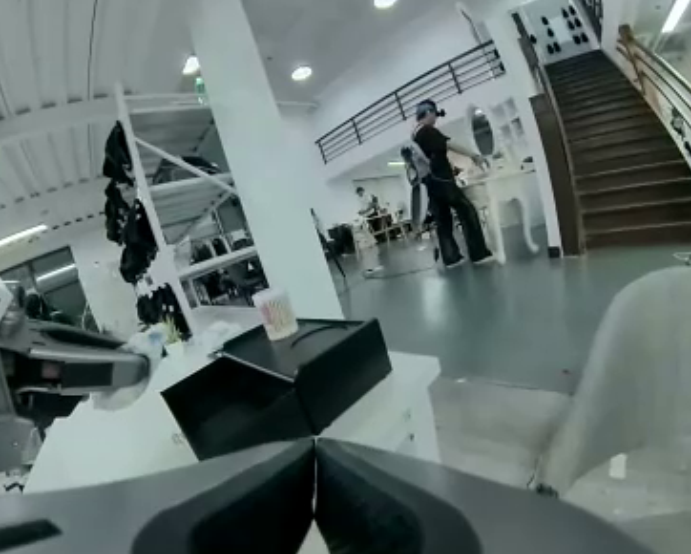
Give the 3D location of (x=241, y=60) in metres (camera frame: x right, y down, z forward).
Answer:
(-0.515, -1.142, 1.263)

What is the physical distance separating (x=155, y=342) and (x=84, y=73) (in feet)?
9.677

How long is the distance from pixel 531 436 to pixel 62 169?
5032mm

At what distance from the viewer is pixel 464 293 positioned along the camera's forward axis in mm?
2154

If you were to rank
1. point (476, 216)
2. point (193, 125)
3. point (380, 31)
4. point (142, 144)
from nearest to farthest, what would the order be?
point (142, 144) → point (193, 125) → point (476, 216) → point (380, 31)

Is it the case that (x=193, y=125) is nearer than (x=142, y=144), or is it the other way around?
(x=142, y=144)

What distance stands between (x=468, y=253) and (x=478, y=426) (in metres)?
2.208

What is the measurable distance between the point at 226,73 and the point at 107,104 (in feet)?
6.167

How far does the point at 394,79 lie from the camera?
18.731ft

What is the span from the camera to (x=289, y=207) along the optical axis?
1.396 metres

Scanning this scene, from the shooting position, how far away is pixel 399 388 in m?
0.351

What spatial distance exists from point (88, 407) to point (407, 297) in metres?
2.320

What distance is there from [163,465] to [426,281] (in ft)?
8.808

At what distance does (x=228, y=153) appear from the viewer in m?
1.365

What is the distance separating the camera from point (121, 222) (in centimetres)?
191.7

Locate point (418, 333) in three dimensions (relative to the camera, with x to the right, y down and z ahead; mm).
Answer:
(461, 347, 1761)

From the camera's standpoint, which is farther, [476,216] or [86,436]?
[476,216]

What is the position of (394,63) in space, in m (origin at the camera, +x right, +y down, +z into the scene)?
(1.125, -4.634, 5.569)

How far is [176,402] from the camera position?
0.381 m

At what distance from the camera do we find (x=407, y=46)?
5.305 m

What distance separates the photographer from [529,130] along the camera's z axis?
2.096 meters

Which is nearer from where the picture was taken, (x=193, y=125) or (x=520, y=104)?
(x=193, y=125)

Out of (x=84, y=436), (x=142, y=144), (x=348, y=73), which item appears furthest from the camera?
(x=348, y=73)
